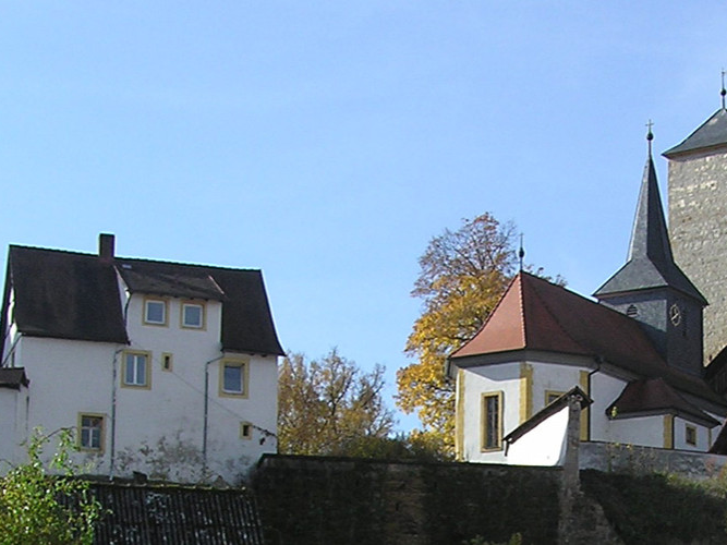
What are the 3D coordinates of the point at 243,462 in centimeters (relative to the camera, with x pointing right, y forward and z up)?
(-223, 4051, -354)

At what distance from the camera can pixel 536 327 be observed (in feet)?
148

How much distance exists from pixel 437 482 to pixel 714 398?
618 inches

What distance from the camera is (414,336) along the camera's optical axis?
51706 millimetres

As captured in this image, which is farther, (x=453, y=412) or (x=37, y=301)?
(x=453, y=412)

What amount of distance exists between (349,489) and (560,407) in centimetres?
469

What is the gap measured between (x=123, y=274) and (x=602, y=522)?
34.7 ft

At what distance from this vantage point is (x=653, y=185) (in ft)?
182

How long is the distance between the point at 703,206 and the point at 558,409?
2339 cm

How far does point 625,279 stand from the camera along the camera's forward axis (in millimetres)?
53152

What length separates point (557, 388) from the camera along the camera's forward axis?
44.8m

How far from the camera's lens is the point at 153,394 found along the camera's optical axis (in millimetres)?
40444

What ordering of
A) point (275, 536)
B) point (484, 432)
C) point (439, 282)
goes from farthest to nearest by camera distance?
point (439, 282) > point (484, 432) > point (275, 536)

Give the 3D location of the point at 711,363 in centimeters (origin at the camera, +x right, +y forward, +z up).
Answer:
(929, 5789, -243)

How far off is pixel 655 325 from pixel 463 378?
328 inches

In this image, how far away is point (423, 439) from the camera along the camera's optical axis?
48016mm

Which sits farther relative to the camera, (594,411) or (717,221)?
(717,221)

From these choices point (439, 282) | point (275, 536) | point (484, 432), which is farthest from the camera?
point (439, 282)

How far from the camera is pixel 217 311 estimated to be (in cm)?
4186

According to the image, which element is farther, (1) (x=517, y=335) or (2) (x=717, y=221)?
(2) (x=717, y=221)

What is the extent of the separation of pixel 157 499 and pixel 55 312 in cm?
807

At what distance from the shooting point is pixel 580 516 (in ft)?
123

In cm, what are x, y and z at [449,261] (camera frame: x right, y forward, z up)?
(211, 5325, 28)
